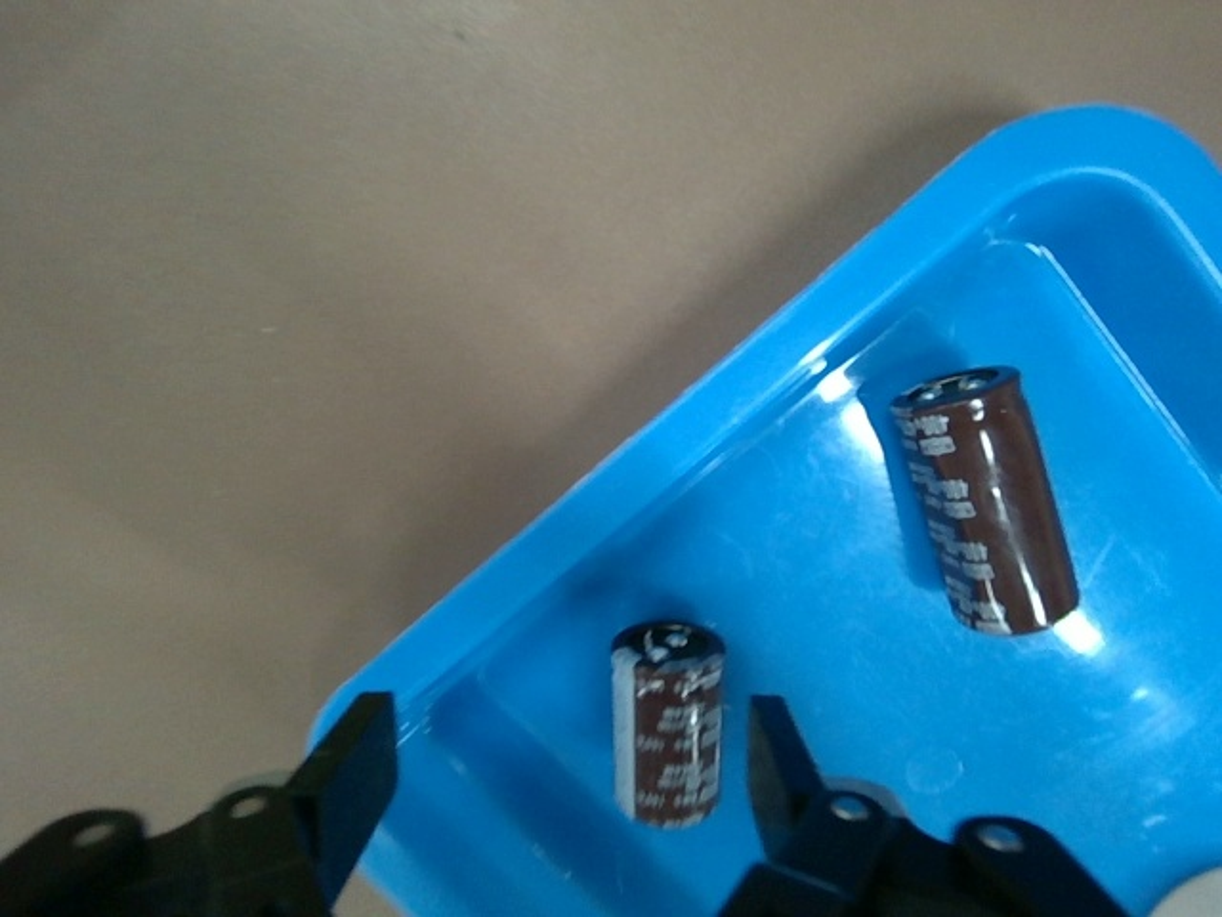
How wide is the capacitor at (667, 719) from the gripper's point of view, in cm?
Around 2.8 centimetres.
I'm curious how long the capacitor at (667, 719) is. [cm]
Around 5.3 centimetres.
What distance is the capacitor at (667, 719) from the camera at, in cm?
Around 18.7 centimetres.
